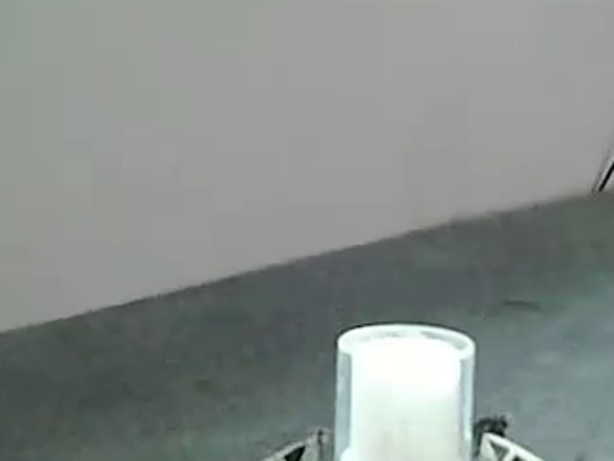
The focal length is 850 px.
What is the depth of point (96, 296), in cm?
50.3
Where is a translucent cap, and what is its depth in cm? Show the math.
Location: (405, 420)
Edge pixels: (335, 439), (472, 441)
Span in pixels = √((472 - 335)² + (441 - 439)²) = 137 px
True span ≈ 2.0 cm
Depth = focal length × true span / span in pixels = 850 × 2.0 / 137 = 12.4 cm
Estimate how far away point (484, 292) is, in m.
0.57
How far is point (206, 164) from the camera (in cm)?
48.3
